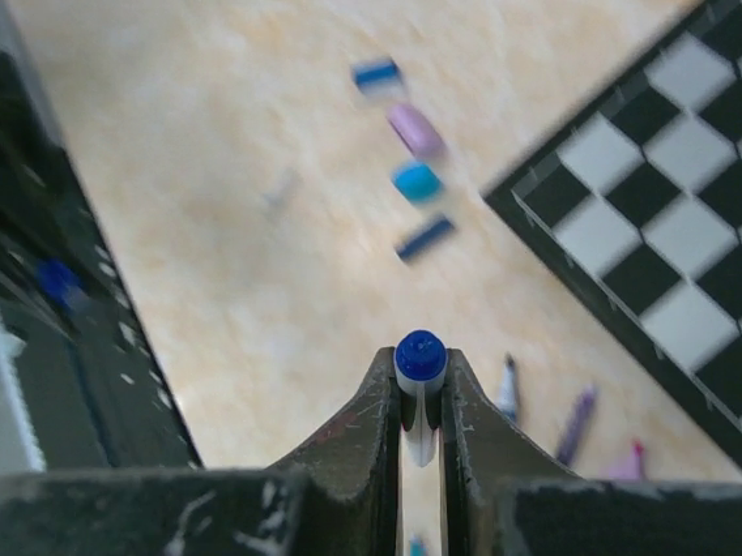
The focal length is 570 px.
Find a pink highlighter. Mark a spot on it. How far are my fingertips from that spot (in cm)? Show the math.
Where the fingertips would meet: pixel (426, 361), depth ≈ 14.9 cm
Pink highlighter: pixel (416, 132), depth ≈ 38.1 cm
Ahead = object depth - fingertip depth = 38.1 - 14.9 = 23.2 cm
Right of the fingertips ≈ -1.3 cm
Down from the fingertips ≈ -12.2 cm
Distance = √(ahead² + right² + down²) = √(23.2² + (-1.3)² + (-12.2)²) = 26.2 cm
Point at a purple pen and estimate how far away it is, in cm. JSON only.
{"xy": [585, 402], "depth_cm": 32.6}
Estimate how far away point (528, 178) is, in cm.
35.1
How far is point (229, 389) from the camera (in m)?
0.404
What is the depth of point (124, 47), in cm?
51.5
